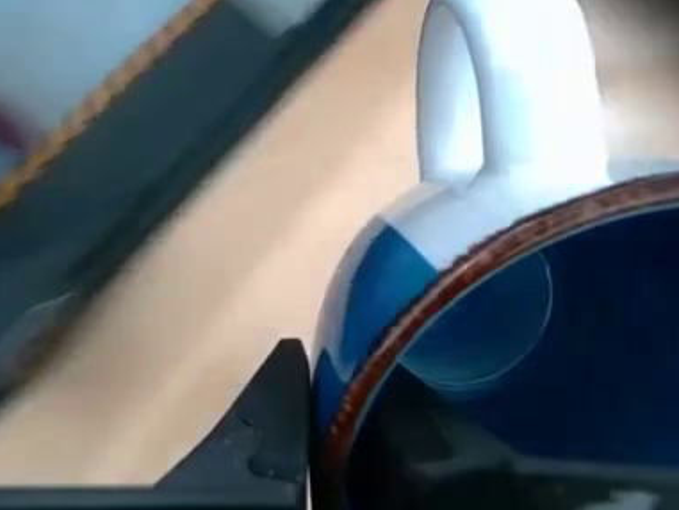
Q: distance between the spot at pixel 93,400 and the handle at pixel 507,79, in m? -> 0.24 m.
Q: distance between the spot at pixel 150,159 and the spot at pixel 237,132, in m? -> 0.05 m.
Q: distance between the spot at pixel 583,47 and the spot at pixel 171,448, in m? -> 0.24 m.
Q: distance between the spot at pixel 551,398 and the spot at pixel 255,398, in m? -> 0.08 m.
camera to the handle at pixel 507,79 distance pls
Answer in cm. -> 9 cm.
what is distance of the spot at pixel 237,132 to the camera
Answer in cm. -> 31 cm.
